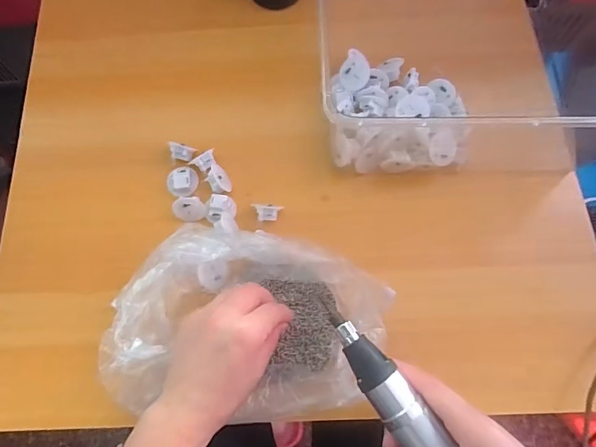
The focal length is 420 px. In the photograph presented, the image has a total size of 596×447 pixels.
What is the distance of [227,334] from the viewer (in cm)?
30.8

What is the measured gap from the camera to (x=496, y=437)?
10.88 inches

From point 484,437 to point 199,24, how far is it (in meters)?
0.523

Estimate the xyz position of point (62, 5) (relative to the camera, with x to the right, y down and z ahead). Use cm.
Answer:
(-30.2, -27.8, 50.6)

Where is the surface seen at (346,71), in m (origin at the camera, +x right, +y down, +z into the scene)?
(0.050, -0.165, 0.456)

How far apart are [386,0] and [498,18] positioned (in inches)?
5.38

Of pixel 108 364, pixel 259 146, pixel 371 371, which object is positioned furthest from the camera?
pixel 259 146

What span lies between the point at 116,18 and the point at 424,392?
0.538 metres

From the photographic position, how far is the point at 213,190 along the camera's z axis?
427 millimetres

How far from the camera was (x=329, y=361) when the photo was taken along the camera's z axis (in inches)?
14.99

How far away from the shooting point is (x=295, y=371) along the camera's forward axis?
0.371m

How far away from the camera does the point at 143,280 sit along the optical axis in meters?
0.341

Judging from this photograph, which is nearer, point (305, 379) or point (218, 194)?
point (305, 379)

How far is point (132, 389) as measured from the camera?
346 mm

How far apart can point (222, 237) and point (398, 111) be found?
0.747 feet

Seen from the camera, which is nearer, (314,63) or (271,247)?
(271,247)

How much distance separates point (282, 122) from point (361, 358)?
292 millimetres

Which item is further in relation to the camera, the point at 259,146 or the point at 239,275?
the point at 259,146

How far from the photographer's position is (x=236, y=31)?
1.723ft

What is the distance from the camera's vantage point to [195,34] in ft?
1.707

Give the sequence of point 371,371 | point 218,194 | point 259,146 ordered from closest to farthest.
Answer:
1. point 371,371
2. point 218,194
3. point 259,146

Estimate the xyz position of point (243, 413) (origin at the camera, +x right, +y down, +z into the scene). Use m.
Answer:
(-0.047, 0.156, 0.347)

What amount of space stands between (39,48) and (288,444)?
74.5 cm
